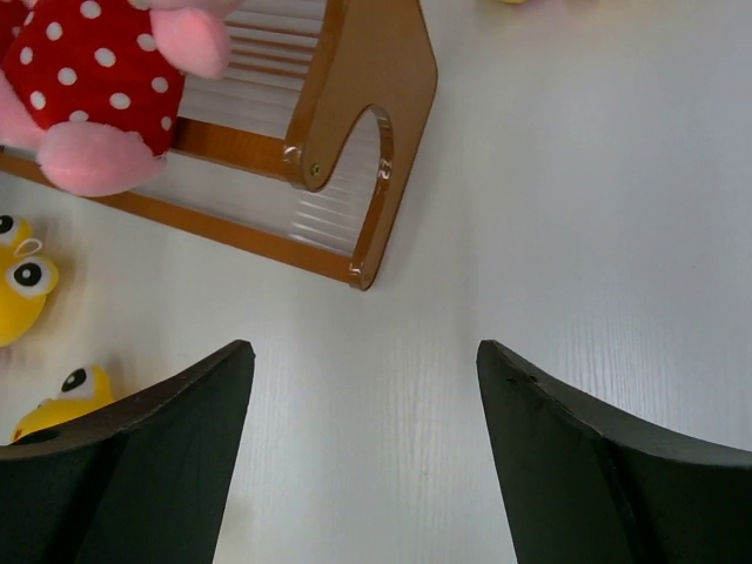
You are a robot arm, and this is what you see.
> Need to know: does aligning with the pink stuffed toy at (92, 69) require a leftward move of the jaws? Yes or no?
yes
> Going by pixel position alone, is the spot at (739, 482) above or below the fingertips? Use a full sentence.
The spot at (739, 482) appears below the fingertips in the image.
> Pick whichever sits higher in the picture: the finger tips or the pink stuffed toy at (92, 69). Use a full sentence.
In the picture, the pink stuffed toy at (92, 69) appears higher than the finger tips.
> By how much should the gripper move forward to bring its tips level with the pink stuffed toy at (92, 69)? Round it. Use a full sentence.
The remaining forward travel before the fingers are even with the pink stuffed toy at (92, 69) is 0.13m.
